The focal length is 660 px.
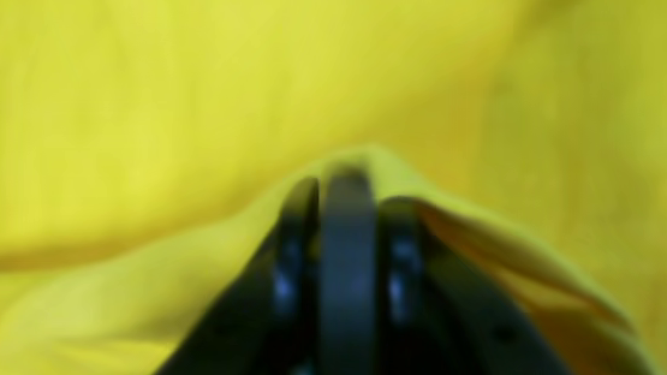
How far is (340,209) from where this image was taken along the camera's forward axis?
0.323 feet

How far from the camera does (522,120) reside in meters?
0.20

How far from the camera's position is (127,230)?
23.4 centimetres

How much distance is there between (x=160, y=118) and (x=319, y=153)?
58 mm

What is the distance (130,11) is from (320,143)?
8.0 cm

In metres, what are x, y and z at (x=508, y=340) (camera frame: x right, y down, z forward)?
(0.022, 0.019, 0.079)

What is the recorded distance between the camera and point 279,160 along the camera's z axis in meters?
0.22

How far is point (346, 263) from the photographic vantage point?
0.298ft

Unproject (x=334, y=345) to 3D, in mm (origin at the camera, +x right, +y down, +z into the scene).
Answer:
(0, 22, 88)

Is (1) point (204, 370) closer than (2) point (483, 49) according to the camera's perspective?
Yes

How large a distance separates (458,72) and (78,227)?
0.14 meters

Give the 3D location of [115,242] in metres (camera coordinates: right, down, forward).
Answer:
(-0.076, 0.020, 0.235)

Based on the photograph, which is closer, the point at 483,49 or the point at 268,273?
the point at 268,273

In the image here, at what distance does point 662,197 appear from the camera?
0.19 meters

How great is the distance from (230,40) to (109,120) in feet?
0.17

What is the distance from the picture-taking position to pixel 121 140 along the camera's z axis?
237 mm

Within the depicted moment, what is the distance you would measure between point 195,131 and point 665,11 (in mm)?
150

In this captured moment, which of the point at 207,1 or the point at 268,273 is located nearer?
the point at 268,273

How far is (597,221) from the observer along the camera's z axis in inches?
7.52

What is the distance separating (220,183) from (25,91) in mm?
80

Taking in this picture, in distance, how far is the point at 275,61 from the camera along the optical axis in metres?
0.22
